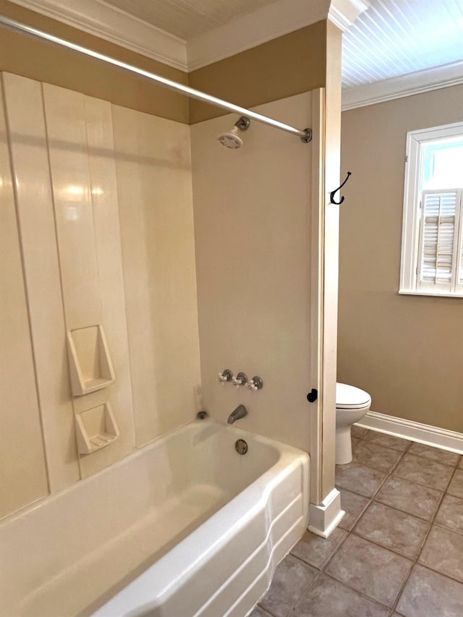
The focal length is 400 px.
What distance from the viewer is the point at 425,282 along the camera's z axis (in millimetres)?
2650

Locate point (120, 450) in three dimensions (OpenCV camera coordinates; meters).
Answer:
(-0.52, 0.66, 1.87)

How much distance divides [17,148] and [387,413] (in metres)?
2.74

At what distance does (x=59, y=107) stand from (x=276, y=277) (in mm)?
1120

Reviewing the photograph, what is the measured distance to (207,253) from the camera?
2113 mm

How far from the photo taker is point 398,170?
262 centimetres

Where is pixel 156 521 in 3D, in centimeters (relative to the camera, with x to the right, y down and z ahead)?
(-36, 103, 193)

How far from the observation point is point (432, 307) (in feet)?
8.53

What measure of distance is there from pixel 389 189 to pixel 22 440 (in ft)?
8.32

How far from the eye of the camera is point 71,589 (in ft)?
5.08

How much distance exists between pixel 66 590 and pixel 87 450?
513mm

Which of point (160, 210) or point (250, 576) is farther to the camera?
point (160, 210)

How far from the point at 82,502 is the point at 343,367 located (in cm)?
206

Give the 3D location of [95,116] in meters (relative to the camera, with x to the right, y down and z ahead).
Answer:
(-0.56, -0.79, 1.64)

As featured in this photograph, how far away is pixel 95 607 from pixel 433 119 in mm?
3039

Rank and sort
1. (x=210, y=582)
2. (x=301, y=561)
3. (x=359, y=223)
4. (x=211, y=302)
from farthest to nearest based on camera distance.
(x=359, y=223) > (x=211, y=302) > (x=301, y=561) > (x=210, y=582)

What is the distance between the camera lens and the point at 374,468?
8.08 ft

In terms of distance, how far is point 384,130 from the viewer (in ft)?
8.64

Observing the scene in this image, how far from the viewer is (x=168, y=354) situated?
209 cm

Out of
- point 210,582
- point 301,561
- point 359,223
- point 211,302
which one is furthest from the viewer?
point 359,223

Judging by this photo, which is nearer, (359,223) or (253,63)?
(253,63)

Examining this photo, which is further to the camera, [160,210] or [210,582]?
[160,210]

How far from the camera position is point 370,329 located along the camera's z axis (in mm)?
2877
